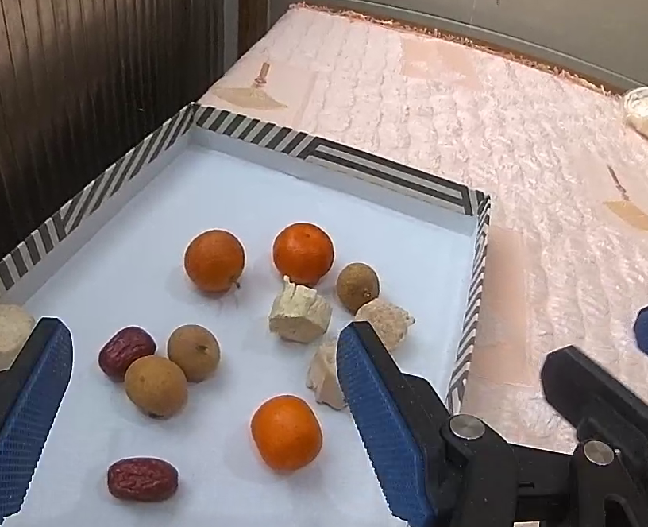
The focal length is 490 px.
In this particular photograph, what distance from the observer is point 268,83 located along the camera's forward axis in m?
0.46

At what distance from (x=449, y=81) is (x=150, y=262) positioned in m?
0.42

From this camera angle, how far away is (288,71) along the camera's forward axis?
486 millimetres

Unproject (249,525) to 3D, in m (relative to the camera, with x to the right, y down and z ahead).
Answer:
(-0.024, 0.108, 0.180)

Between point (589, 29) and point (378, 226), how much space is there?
708mm

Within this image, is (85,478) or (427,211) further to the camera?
(427,211)

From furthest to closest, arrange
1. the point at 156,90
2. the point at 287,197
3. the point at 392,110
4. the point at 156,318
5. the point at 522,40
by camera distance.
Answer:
the point at 522,40 > the point at 156,90 > the point at 392,110 > the point at 287,197 > the point at 156,318

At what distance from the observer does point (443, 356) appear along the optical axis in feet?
0.85

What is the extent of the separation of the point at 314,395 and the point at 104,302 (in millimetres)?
120

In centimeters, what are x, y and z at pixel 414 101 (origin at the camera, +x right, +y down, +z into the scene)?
(9.8, -16.0, 47.5)

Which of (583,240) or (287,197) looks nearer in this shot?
(287,197)

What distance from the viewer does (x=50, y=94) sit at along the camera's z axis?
39.4 cm

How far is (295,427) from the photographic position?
18.6 cm

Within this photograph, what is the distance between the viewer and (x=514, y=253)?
33.1cm

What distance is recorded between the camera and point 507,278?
31.2cm

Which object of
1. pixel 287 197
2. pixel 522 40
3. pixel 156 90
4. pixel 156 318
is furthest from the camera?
pixel 522 40

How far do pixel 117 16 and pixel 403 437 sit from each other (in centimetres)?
53.8

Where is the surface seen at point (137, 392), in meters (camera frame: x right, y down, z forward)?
(-0.076, 0.056, 0.192)

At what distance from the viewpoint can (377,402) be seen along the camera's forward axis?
9.5 centimetres

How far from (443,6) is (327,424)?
0.77 metres

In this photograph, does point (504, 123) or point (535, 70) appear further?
point (535, 70)

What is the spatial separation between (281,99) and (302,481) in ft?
1.13

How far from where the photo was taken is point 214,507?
0.599 ft
